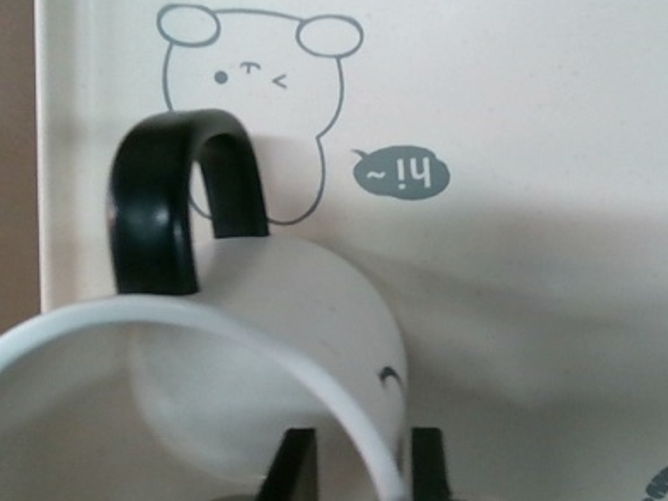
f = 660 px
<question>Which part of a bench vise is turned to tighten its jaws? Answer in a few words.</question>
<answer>The handle on its screw</answer>
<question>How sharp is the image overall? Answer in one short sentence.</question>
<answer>The image is somewhat soft and grainy.</answer>
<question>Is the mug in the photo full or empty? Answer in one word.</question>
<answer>Empty</answer>
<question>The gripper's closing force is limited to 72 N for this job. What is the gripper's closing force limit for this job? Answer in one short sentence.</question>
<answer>The closing force limit is 72 N.</answer>
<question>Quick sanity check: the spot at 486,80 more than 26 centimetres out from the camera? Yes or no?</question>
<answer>no</answer>
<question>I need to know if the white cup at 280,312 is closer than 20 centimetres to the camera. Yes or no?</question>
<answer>yes</answer>
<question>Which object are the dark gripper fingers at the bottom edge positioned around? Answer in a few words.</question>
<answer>The wall of the white mug</answer>
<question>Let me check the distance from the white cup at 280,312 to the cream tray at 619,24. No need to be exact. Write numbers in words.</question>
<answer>thirteen centimetres</answer>
